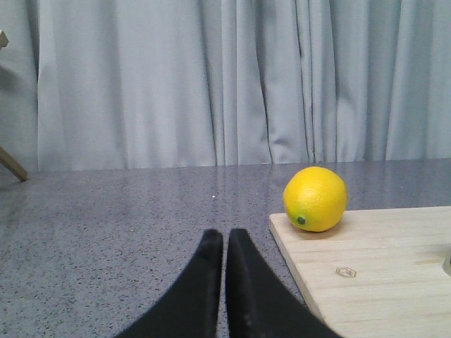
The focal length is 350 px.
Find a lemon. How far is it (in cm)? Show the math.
Position in the image: (315, 199)
Endpoints: (315, 166), (315, 232)
Size in the image = 232 − 166 = 66 px
Physical size ≈ 7.4 cm
Depth = focal length × physical size / size in the image = 350 × 7.4 / 66 = 39.2 cm
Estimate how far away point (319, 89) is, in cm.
73.5
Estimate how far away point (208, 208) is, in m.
0.516
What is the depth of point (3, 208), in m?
0.540
